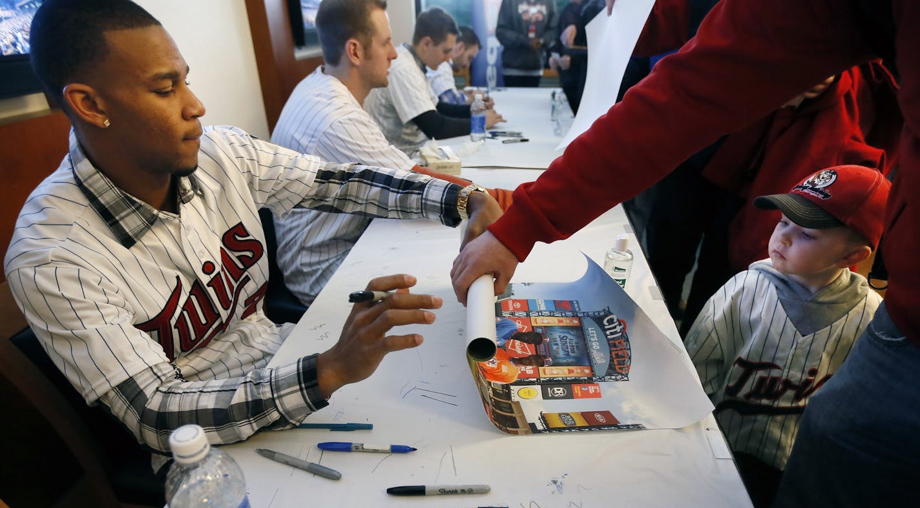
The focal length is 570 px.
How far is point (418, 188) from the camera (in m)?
1.33
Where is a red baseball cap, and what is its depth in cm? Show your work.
Pixel: (836, 201)
Endpoints: (753, 201), (886, 201)
Apparent size = 886 - 753 = 133 px
Actual size ≈ 25.0 cm
Depth = focal length × actual size / apparent size = 570 × 25.0 / 133 = 107.1 cm
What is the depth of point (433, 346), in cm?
99.6
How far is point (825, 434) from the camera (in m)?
0.69
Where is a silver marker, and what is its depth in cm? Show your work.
Pixel: (300, 464)
Endpoints: (256, 449), (342, 476)
Apparent size = √((342 - 256)² + (476 - 449)²) = 90 px
Actual size ≈ 11.9 cm
Depth = focal length × actual size / apparent size = 570 × 11.9 / 90 = 75.4 cm
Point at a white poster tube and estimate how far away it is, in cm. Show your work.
Pixel: (481, 319)
Endpoints: (480, 361), (482, 275)
Apparent size = √((482 - 480)² + (361 - 275)²) = 86 px
Actual size ≈ 12.1 cm
Depth = focal length × actual size / apparent size = 570 × 12.1 / 86 = 80.2 cm
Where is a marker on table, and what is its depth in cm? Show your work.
Pixel: (438, 490)
Endpoints: (386, 490), (491, 488)
Apparent size = √((491 - 386)² + (490 - 488)²) = 105 px
Actual size ≈ 13.3 cm
Depth = focal length × actual size / apparent size = 570 × 13.3 / 105 = 72.2 cm
